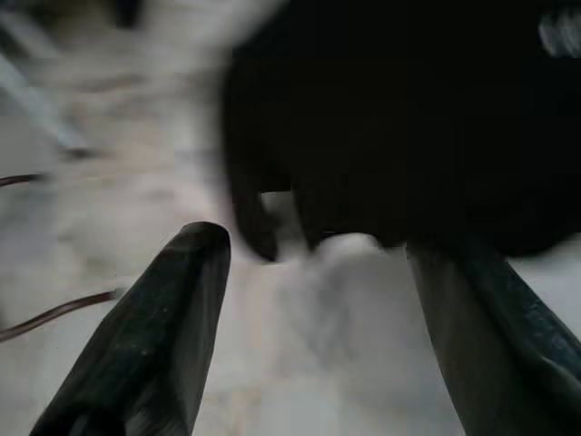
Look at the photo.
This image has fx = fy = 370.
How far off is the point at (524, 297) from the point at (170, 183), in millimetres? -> 936 mm
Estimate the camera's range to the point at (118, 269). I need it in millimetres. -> 851 mm
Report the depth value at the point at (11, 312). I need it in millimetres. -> 854 mm
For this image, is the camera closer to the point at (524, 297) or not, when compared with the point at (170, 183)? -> yes
